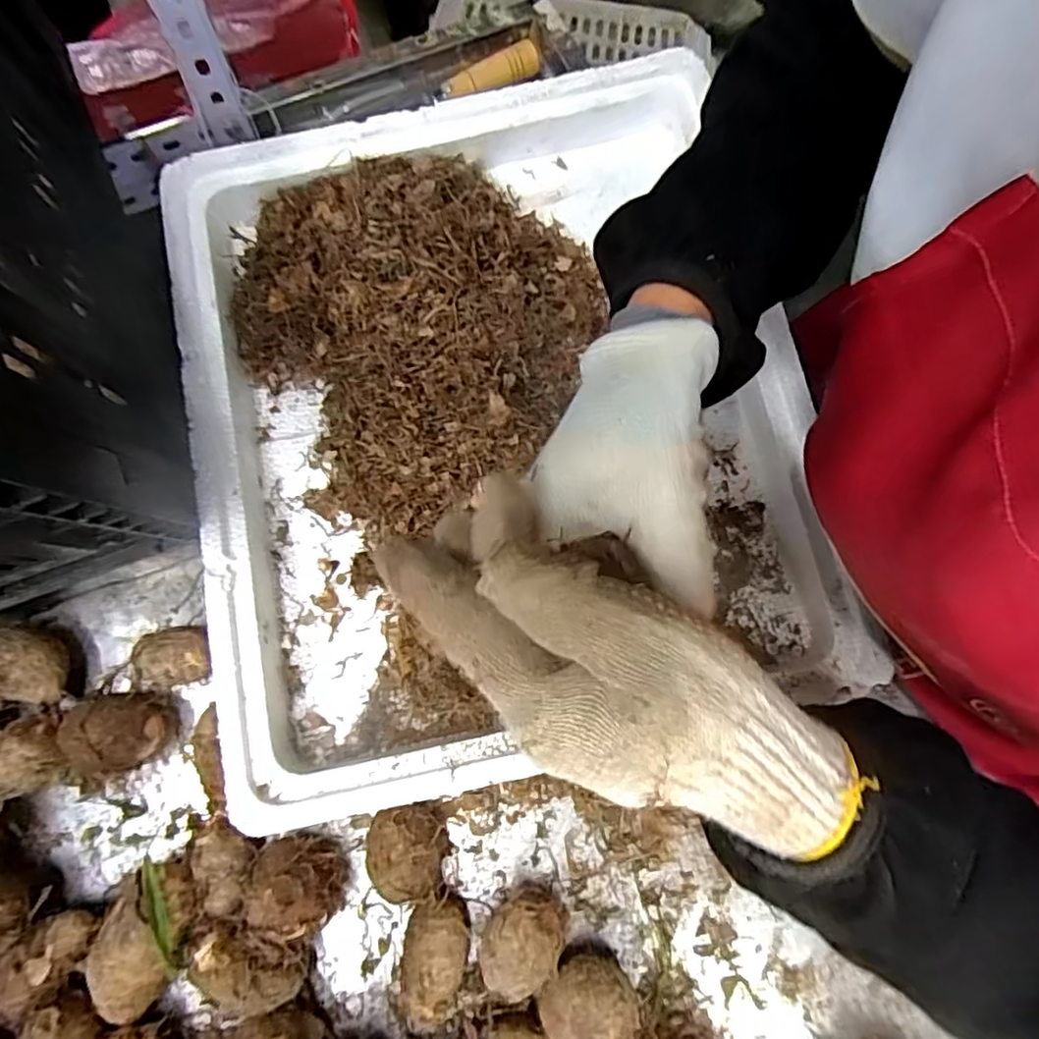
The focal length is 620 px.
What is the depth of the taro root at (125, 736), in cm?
37.5
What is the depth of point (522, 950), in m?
0.338
